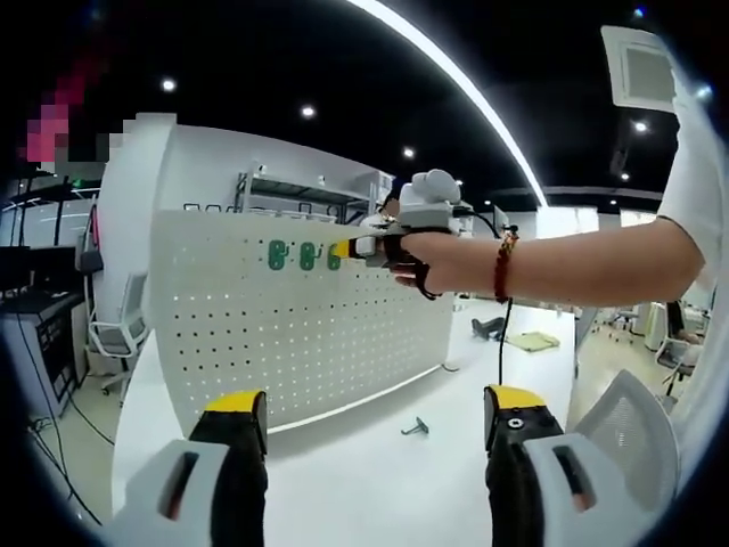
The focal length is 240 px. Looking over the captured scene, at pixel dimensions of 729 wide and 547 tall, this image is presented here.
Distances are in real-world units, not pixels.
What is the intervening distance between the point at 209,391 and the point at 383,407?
13.95 inches

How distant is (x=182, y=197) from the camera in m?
1.873

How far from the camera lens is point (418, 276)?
305mm

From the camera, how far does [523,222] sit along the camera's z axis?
192.86 inches

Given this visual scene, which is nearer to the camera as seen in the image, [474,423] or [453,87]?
[474,423]

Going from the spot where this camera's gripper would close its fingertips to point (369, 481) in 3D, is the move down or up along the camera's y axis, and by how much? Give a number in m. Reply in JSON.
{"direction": "down", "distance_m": 0.246}

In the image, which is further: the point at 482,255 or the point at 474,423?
the point at 474,423

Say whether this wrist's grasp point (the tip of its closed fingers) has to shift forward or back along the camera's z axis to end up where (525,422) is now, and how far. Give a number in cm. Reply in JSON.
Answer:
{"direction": "back", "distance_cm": 5.9}

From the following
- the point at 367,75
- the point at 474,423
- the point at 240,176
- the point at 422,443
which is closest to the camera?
the point at 422,443

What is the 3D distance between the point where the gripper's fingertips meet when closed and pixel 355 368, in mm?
370

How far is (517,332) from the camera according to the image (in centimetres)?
103.5

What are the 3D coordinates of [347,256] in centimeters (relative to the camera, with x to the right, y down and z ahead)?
(-3.4, -3.2, 34.9)

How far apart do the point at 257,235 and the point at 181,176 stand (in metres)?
2.613

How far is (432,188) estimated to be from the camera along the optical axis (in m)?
0.263

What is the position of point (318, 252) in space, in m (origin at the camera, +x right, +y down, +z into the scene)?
(-0.086, -0.043, 0.388)

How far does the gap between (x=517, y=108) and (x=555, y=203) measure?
3.464m

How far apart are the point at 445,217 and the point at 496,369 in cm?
61.0

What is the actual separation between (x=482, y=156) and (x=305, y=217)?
326.9 centimetres

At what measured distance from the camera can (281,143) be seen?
102.02 inches

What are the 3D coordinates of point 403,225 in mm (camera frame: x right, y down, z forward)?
(40, -65, 285)

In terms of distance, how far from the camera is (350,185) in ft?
11.091

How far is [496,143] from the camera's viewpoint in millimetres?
3021

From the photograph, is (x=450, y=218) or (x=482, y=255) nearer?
(x=482, y=255)

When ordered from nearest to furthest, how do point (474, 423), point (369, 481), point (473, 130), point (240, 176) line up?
point (369, 481)
point (474, 423)
point (240, 176)
point (473, 130)

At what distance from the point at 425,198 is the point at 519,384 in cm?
58.6

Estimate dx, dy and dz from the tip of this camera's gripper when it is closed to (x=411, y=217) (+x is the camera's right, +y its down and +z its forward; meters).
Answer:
(0.051, -0.123, 0.152)

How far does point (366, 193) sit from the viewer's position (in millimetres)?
3136
